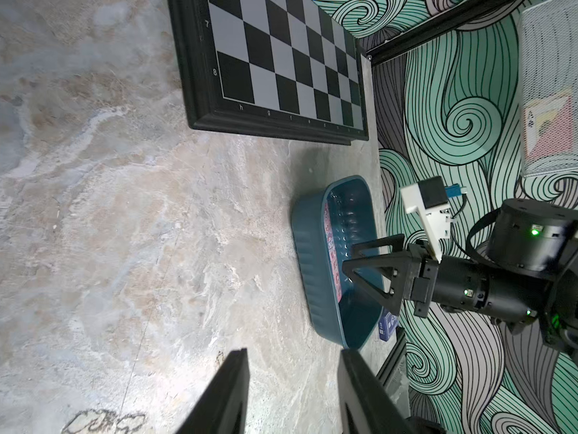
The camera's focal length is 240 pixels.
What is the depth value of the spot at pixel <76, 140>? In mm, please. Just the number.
187

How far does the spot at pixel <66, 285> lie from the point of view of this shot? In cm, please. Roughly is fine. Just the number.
18

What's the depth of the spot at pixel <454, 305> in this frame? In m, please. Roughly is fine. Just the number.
0.28

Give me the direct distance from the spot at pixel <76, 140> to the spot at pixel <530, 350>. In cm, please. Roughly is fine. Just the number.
87

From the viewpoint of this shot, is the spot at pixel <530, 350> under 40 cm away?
no

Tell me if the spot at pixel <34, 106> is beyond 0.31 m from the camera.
no

